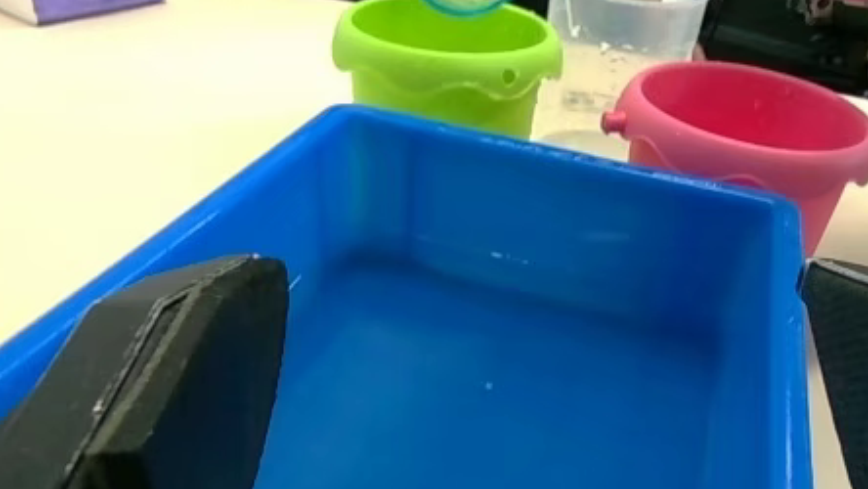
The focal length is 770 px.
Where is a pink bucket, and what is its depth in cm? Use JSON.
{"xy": [798, 155], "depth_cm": 30.1}
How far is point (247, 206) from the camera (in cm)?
25.2
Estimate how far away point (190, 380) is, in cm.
6.5
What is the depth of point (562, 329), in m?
0.321
